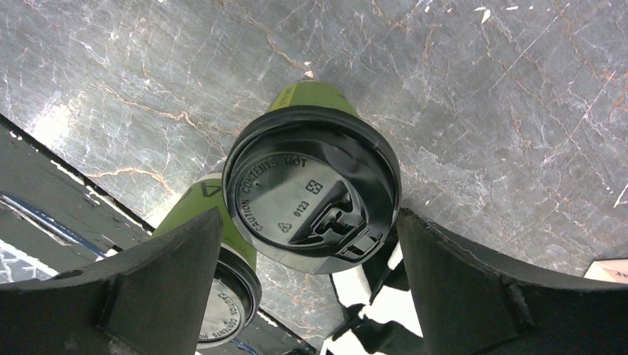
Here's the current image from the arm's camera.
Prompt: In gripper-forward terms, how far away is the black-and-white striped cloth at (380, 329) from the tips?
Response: Close to 0.009 m.

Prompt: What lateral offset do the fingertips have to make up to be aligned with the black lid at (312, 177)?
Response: Around 0.002 m right.

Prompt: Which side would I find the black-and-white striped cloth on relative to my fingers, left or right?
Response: That's right.

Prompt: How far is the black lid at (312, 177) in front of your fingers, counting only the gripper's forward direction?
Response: 0.011 m more.

